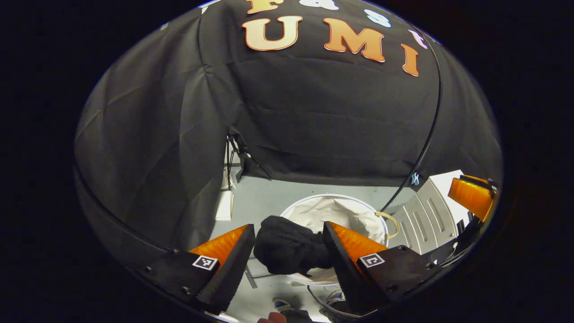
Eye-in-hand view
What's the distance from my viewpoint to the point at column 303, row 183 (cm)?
About 105.8 cm
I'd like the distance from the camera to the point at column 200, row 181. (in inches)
About 27.1 in
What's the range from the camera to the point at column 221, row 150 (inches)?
About 31.4 in
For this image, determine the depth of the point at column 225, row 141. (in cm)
About 80.6 cm
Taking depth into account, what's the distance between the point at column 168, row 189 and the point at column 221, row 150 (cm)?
About 41.3 cm
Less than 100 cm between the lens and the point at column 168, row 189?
Yes
